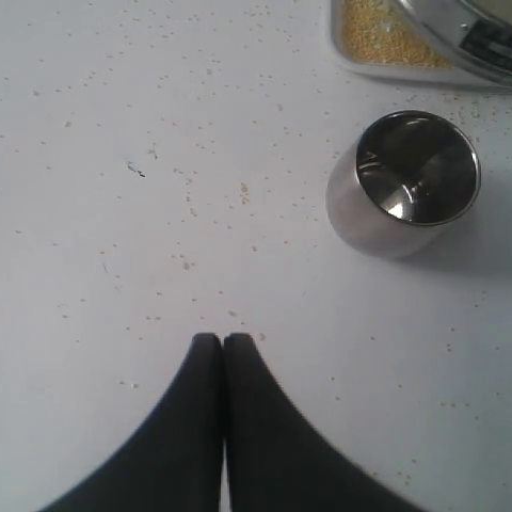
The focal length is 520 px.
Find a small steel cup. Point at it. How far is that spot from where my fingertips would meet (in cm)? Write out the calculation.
Where the fingertips would meet: pixel (221, 372), depth ≈ 12.0 cm
Small steel cup: pixel (405, 180), depth ≈ 33.6 cm
Ahead = object depth - fingertip depth = 33.6 - 12.0 = 21.6 cm
Right of the fingertips ≈ 12.0 cm
Down from the fingertips ≈ -6.5 cm
Total distance = √(ahead² + right² + down²) = √(21.6² + 12.0² + (-6.5)²) = 25.6 cm
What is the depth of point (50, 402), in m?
0.303
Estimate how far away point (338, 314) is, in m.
0.324
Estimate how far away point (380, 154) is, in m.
0.316
